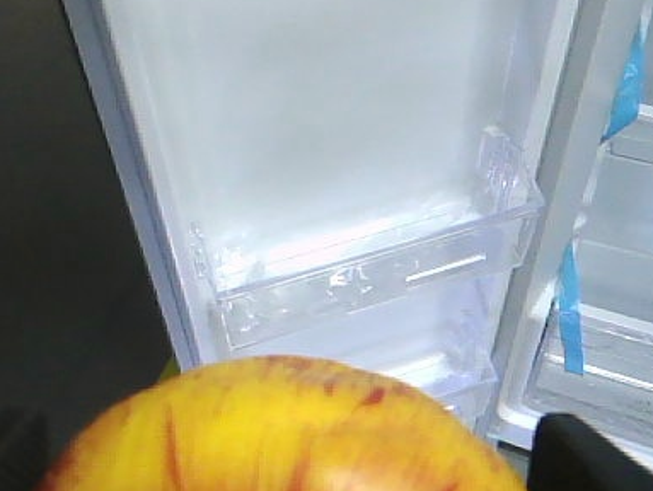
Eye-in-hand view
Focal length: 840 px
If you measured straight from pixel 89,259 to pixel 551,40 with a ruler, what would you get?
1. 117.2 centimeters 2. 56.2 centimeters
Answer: 1. 117.2 centimeters
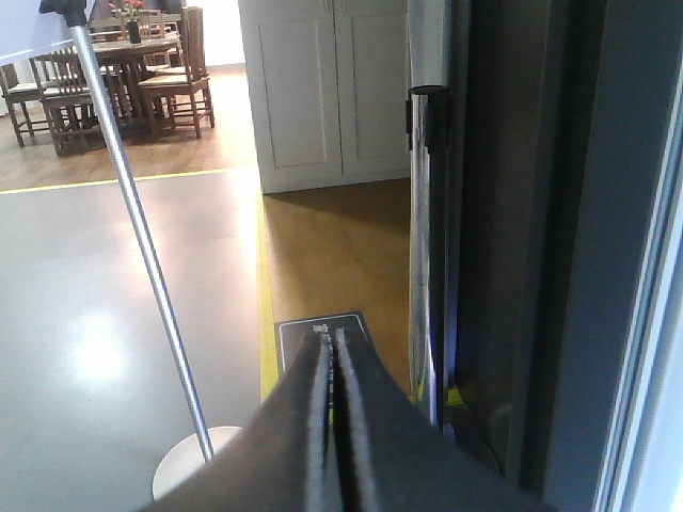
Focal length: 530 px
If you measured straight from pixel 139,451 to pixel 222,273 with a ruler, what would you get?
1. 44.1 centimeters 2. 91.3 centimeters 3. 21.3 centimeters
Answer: 2. 91.3 centimeters
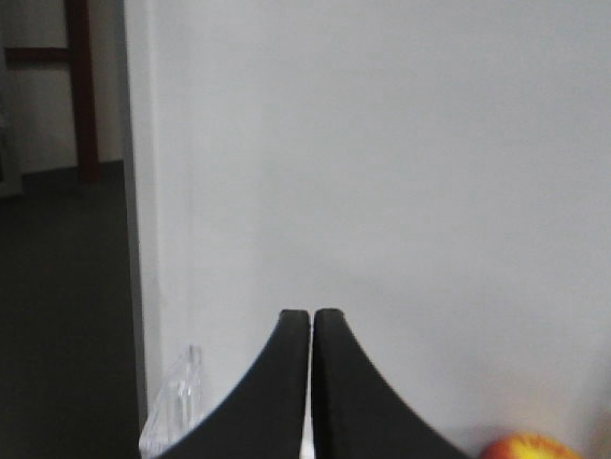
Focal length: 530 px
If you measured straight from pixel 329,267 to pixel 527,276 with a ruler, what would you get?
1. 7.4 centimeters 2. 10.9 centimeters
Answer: 2. 10.9 centimeters
